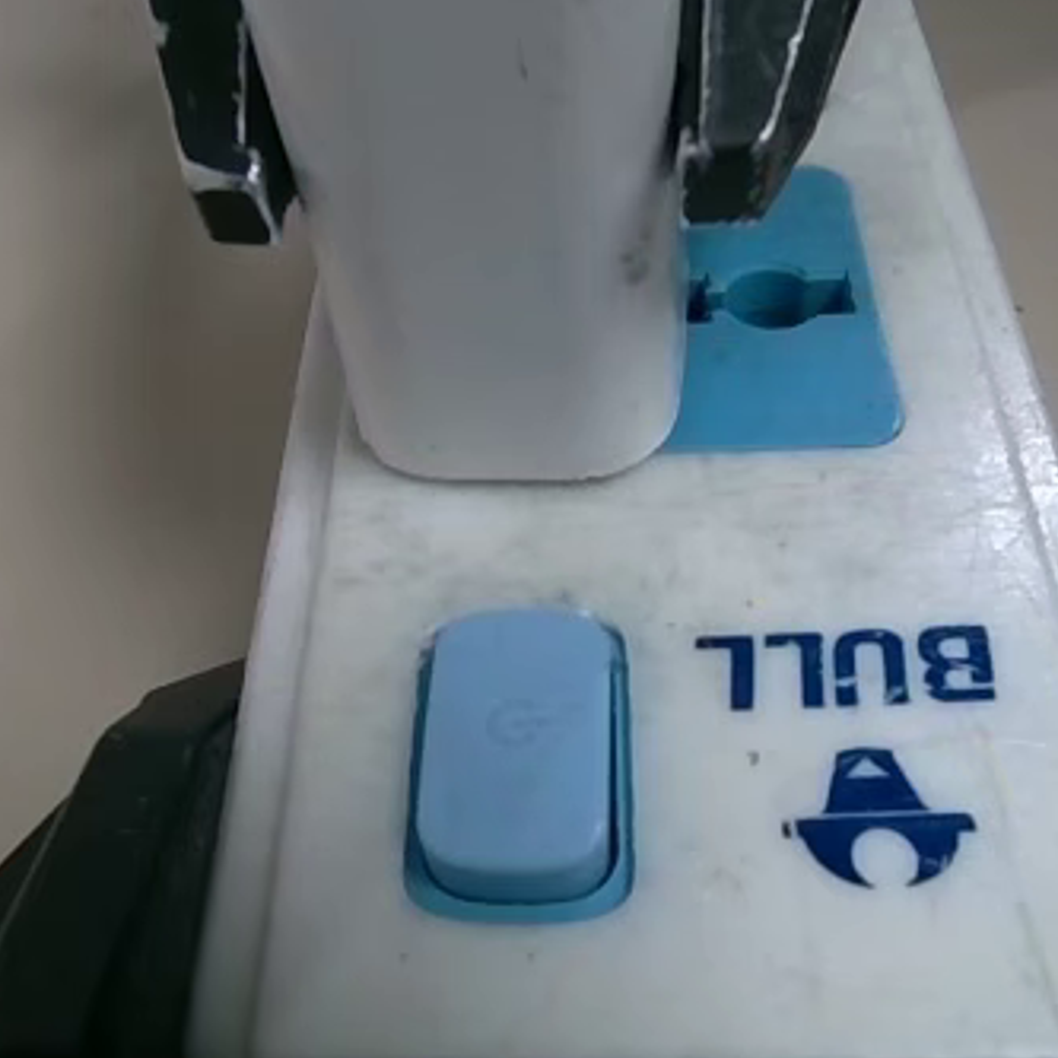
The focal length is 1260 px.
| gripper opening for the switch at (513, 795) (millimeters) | 11 |
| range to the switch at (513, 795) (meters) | 0.071 |
